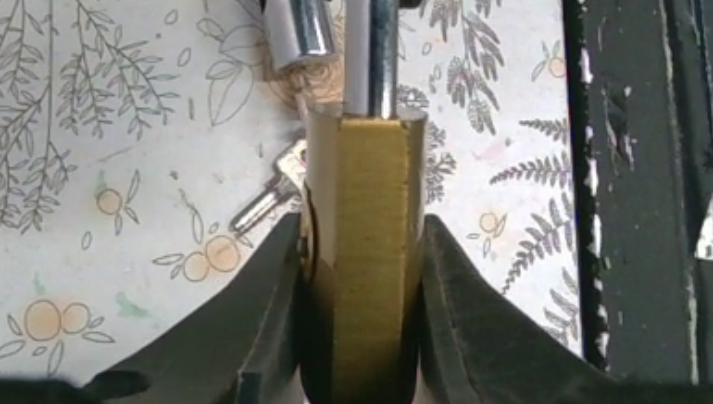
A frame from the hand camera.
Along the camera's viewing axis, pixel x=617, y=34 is 33.5 centimeters out.
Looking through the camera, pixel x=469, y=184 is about 30.9 centimeters away.
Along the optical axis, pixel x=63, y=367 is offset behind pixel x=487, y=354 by 17.8 centimeters.
